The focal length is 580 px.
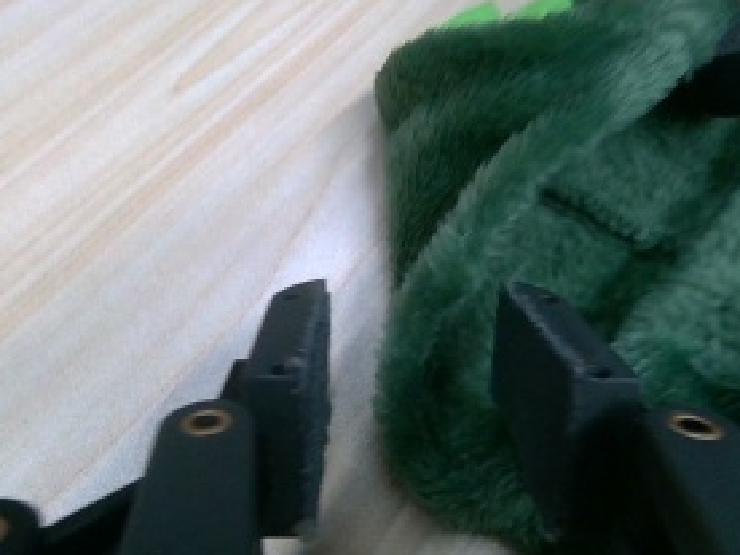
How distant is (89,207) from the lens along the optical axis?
5.33 inches

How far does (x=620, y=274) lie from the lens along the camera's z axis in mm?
115

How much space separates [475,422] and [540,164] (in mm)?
45

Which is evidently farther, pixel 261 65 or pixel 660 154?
pixel 261 65

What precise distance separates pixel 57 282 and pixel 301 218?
0.056m

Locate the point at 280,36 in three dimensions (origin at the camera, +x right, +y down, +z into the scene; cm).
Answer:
(-2.7, -7.2, 17.4)

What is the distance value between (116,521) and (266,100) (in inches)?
4.78

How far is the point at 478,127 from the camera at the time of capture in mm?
123

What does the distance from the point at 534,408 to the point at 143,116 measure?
0.407ft

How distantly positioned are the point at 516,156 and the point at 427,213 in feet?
0.080

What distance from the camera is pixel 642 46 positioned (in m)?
0.115

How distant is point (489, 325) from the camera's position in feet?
0.340

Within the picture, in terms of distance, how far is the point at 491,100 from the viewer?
0.122m

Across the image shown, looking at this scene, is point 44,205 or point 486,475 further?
point 44,205

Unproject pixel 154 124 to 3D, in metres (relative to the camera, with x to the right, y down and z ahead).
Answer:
(-0.056, -0.040, 0.151)

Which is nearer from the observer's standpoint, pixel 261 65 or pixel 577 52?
pixel 577 52

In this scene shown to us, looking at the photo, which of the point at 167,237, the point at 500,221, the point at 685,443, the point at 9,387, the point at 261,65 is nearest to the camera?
the point at 685,443

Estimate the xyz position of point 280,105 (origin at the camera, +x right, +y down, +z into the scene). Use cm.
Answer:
(-2.4, -4.6, 15.9)

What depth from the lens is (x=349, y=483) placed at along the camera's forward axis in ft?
0.357

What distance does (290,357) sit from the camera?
0.077m

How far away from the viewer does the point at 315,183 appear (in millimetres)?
146

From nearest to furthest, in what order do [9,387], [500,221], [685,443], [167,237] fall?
[685,443] → [500,221] → [9,387] → [167,237]

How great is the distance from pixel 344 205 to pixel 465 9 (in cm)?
9.1
